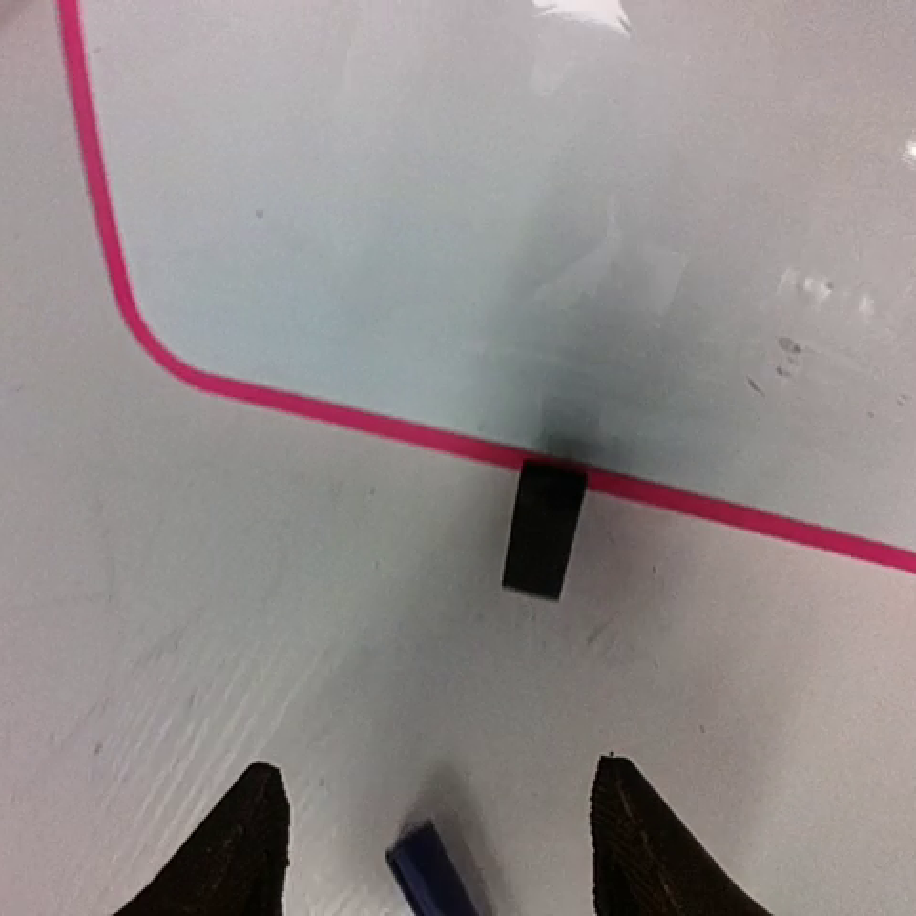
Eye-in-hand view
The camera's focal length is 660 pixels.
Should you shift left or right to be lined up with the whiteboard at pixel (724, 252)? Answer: My answer: right.
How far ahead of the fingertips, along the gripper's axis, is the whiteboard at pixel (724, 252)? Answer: Still 4.2 cm.
